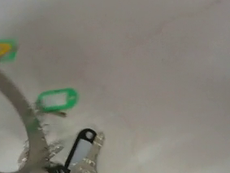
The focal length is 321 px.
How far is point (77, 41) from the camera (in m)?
0.355
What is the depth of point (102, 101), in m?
0.315
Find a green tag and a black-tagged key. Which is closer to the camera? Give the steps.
Green tag: at (57, 100), depth ≈ 33.7 cm
Black-tagged key: at (81, 146), depth ≈ 30.3 cm
Comparison: 30.3 < 33.7
Closer to the camera: black-tagged key
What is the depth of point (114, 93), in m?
0.313
